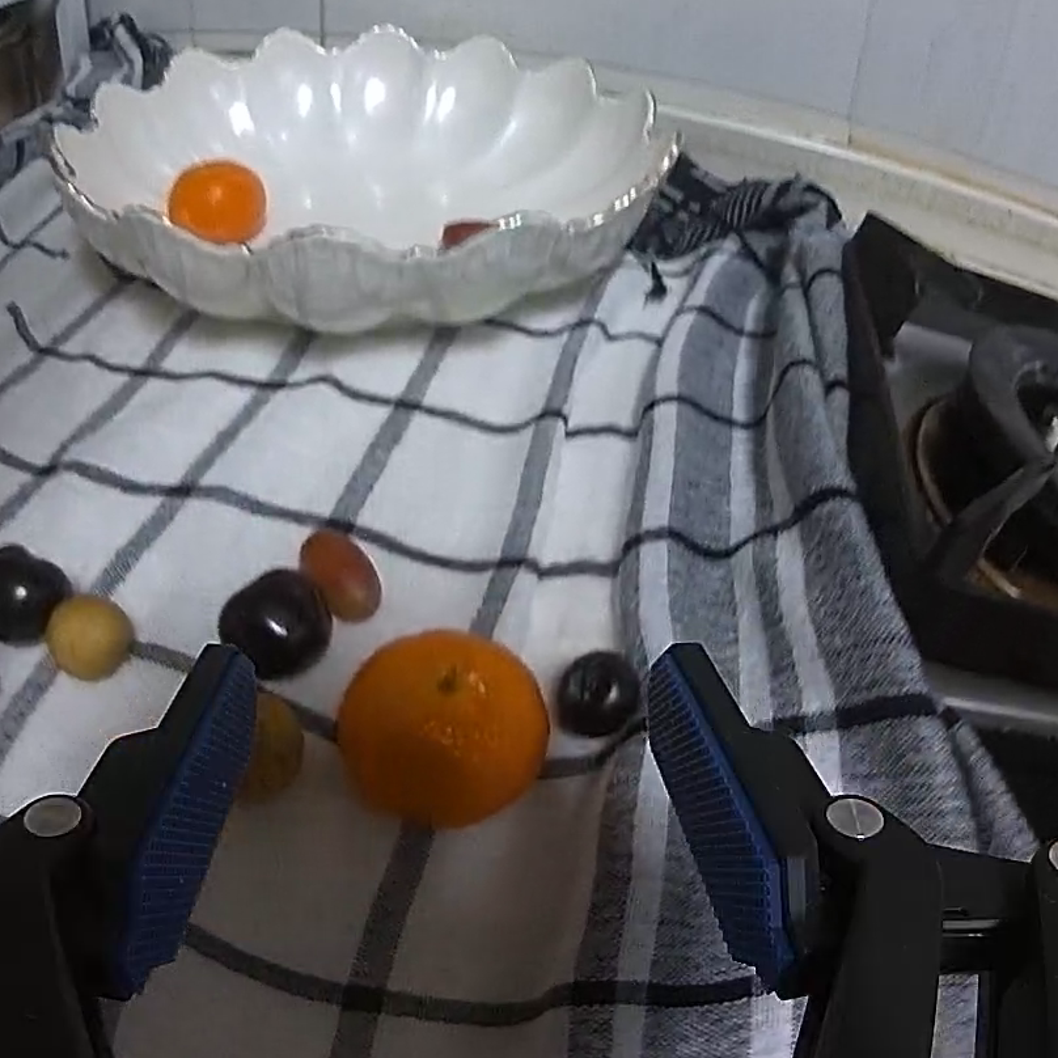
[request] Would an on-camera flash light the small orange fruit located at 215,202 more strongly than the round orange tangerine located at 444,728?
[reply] no
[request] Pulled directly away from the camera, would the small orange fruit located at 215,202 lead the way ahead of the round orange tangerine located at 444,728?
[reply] yes
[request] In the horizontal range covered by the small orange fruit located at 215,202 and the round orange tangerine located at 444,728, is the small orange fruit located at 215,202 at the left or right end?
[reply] left
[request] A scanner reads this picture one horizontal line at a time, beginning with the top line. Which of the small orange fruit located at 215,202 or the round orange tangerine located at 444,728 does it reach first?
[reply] the small orange fruit
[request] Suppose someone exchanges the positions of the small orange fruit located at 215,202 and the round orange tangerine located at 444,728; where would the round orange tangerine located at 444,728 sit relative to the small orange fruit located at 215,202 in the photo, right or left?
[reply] left
